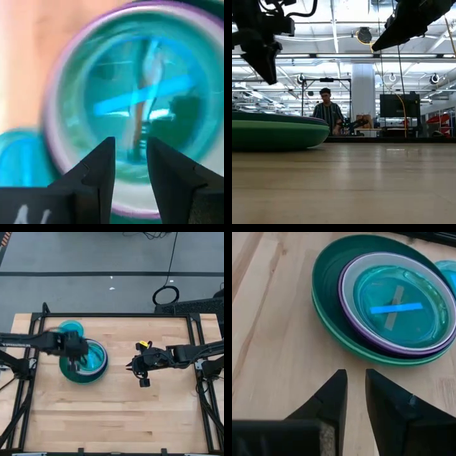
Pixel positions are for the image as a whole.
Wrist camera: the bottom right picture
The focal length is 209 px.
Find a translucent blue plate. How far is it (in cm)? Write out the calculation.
Pixel: (401, 304)
Opposite edges: (360, 276), (443, 336)
Span in the image = sqrt((443 - 360)^2 + (336 - 276)^2) = 102 px
True span ≈ 15.4 cm
Depth = focal length * true span / span in the image = 209 * 15.4 / 102 = 31.6 cm
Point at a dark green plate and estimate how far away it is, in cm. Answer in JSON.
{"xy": [328, 276], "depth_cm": 32.0}
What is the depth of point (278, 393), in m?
0.274
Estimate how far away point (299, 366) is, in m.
0.299
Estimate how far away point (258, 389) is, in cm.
27.2
